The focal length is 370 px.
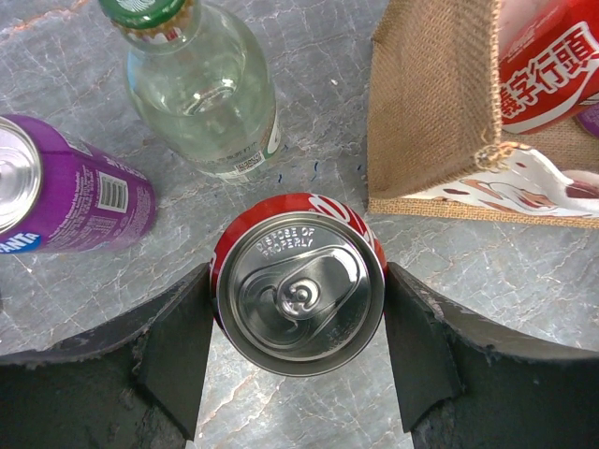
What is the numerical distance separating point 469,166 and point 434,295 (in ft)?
0.138

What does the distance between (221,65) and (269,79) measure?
3.2 centimetres

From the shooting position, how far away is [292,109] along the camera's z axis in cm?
26.9

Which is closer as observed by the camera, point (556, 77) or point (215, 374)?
point (556, 77)

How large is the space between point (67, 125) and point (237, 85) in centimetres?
19.4

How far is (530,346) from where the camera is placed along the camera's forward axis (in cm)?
6.9

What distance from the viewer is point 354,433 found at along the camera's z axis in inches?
9.98

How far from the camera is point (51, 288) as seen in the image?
259mm

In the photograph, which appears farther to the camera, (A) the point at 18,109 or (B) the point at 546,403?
(A) the point at 18,109

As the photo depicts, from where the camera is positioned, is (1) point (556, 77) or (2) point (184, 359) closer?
(2) point (184, 359)

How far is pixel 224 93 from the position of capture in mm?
141

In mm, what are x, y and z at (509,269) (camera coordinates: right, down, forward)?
(148, 33, 262)

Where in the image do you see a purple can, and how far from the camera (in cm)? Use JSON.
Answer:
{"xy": [76, 192], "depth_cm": 16.7}

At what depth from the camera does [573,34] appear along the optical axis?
180 millimetres

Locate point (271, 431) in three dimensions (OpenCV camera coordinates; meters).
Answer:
(-0.023, 0.145, 0.253)

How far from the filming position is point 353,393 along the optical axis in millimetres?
256

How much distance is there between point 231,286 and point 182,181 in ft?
0.556

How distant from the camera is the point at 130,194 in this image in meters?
0.218

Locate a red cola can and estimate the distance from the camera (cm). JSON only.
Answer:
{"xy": [299, 295], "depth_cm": 11.7}

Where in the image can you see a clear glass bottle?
(201,89)
